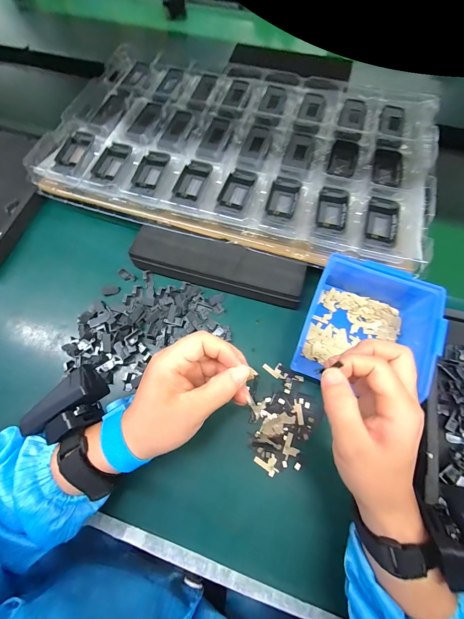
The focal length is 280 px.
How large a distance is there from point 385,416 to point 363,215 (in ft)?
0.78

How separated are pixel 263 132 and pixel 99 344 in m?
0.36

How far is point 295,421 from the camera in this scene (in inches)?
12.02

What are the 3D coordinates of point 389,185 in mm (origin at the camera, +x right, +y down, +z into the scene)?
(201, -158, 355)

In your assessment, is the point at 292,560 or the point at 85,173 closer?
the point at 292,560

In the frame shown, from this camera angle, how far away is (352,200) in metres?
0.34

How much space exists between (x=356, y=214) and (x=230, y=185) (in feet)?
0.52

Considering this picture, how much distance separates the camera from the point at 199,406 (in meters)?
0.21

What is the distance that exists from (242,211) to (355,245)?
0.14m

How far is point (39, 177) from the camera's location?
374 millimetres

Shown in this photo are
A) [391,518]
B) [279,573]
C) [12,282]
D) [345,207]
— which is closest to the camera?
[391,518]

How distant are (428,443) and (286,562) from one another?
0.18 m

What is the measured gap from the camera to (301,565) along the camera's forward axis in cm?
26.2

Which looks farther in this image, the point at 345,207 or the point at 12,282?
the point at 12,282

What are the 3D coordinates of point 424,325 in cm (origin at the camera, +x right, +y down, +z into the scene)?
(20.2, 1.7, 29.2)

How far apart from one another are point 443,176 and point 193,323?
91.5 cm

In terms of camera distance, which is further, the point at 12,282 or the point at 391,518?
the point at 12,282

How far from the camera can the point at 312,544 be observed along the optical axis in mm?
267

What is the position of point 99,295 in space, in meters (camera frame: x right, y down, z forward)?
(-0.171, -0.018, 0.361)

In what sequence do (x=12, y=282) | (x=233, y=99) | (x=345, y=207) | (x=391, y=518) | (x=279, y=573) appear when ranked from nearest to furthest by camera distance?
1. (x=391, y=518)
2. (x=279, y=573)
3. (x=345, y=207)
4. (x=12, y=282)
5. (x=233, y=99)

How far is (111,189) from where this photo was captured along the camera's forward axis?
1.178 feet

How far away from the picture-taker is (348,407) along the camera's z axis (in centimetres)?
19.2

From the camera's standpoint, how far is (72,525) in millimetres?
229
